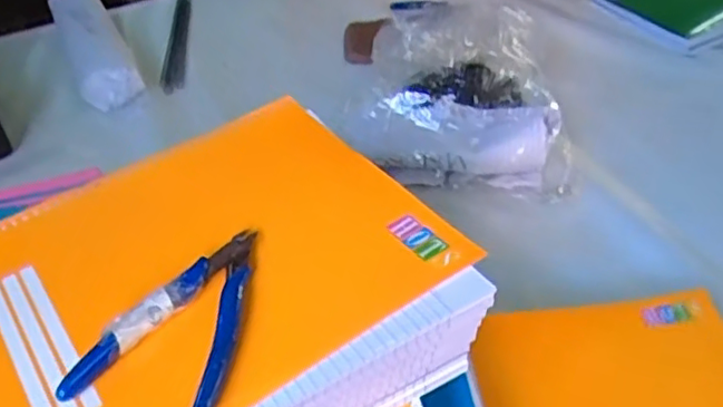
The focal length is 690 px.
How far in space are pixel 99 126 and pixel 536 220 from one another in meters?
0.564

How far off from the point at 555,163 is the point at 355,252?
0.430 m

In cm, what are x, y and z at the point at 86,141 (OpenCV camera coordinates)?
(-35.0, -7.9, 88.2)

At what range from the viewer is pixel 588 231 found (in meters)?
0.686

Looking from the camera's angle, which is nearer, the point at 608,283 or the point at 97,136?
the point at 608,283

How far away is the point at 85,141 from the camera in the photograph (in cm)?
88.3

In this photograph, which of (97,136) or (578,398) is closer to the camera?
(578,398)

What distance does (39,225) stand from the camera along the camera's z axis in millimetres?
391

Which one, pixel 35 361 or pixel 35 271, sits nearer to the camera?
pixel 35 361

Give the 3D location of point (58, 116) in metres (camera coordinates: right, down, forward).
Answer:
(-0.393, -0.113, 0.899)

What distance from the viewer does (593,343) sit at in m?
0.546

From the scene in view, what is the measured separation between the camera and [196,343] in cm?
32.4

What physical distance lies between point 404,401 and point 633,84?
0.666 meters

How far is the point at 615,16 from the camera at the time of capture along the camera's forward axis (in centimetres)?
99.2

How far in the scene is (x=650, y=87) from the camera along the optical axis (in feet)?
2.905

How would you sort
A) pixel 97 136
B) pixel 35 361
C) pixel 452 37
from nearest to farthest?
pixel 35 361, pixel 452 37, pixel 97 136

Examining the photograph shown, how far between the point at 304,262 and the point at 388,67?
1.628ft

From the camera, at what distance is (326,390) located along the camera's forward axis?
0.320 metres

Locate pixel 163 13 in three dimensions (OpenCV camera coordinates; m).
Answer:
(-0.316, -0.302, 1.101)

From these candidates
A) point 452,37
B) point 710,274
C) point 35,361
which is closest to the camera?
point 35,361

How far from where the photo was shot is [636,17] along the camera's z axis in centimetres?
96.6

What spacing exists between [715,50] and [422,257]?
0.748 metres

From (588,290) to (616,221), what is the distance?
7.9cm
